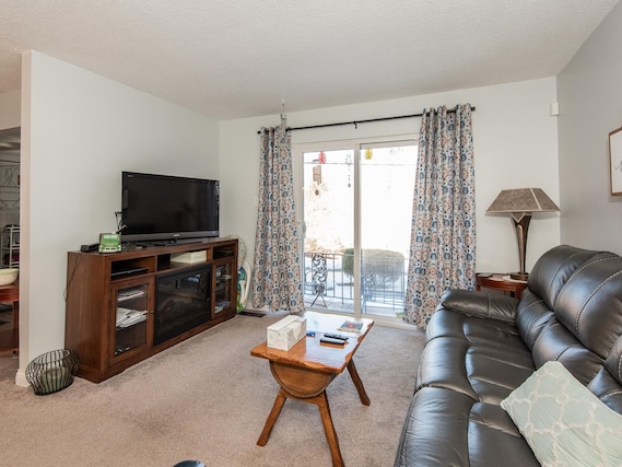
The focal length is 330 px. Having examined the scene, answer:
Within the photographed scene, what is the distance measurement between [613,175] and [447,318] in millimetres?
1284

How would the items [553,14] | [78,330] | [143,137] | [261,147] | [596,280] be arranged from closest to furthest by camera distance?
[596,280]
[553,14]
[78,330]
[143,137]
[261,147]

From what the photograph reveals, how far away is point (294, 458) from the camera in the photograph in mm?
1638

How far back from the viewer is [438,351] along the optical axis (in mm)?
1780

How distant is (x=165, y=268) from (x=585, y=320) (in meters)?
2.92

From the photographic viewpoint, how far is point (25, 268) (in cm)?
237

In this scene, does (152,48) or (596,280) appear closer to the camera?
(596,280)

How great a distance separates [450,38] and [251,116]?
2.56 metres

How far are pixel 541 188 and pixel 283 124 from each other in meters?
2.74

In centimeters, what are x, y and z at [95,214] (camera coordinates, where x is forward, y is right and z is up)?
(286, -190, 16)

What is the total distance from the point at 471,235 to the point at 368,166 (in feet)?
4.33

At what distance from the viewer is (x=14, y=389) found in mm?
2252

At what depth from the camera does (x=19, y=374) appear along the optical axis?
7.68 ft

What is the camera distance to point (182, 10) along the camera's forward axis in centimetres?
194

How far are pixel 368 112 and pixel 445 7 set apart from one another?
172 cm

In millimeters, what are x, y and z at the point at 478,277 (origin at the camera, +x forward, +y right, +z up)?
(2991, 1492, -391)

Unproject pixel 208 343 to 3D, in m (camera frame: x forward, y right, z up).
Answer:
(3.10, -0.98, -1.05)

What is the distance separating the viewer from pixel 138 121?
3237 millimetres

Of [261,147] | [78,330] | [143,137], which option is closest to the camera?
[78,330]

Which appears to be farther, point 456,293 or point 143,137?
point 143,137

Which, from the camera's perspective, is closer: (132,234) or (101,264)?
(101,264)

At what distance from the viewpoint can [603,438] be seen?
3.06ft

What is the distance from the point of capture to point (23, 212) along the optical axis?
2.36 meters
